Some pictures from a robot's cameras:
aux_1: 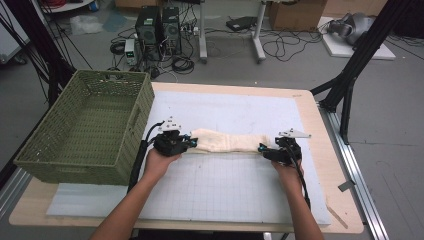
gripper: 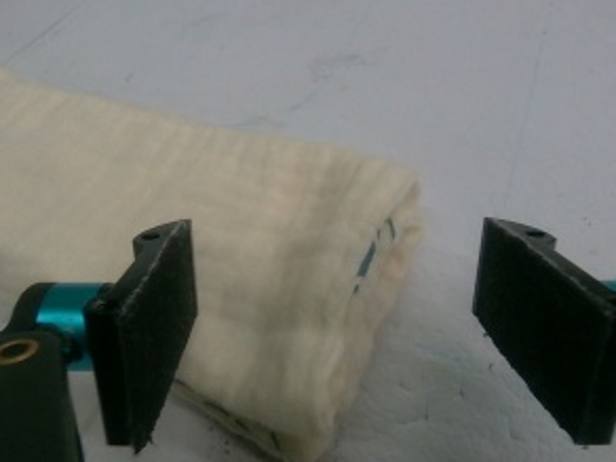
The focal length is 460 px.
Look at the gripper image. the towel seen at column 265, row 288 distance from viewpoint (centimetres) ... 9.9
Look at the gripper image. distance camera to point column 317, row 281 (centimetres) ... 9.3
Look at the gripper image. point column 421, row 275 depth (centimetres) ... 12.2
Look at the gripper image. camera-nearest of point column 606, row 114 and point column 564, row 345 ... point column 564, row 345
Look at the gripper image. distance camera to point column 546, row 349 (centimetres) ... 7.6
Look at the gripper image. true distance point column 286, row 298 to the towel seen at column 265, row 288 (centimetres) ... 0.5
